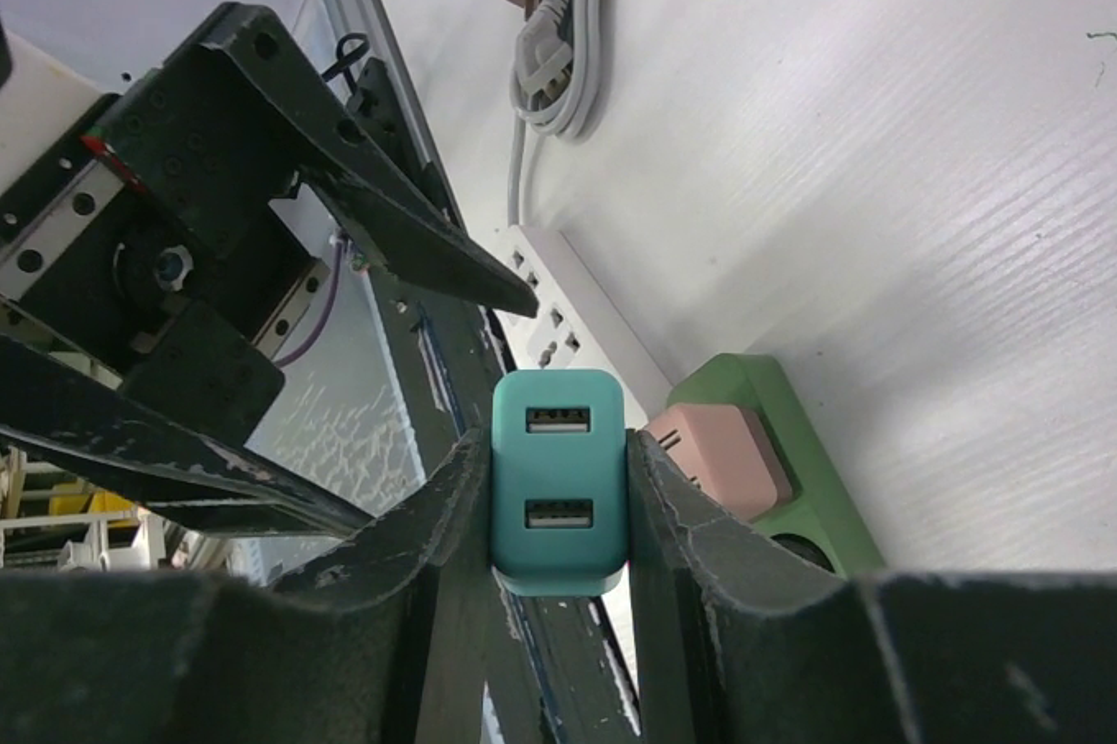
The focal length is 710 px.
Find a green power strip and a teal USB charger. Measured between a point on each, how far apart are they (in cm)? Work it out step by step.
Green power strip: pixel (743, 380), depth ≈ 28.1 cm
Teal USB charger: pixel (559, 528), depth ≈ 13.0 cm
Gap in the image plane ≈ 7.5 cm
Depth gap = 28.1 - 13.0 = 15.1 cm
Total distance = sqrt(gap in the image plane^2 + depth gap^2) = sqrt(7.5^2 + 15.1^2) = 16.9 cm
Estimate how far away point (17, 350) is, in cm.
16.5
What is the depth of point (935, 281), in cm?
25.6
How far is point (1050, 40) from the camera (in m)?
0.23
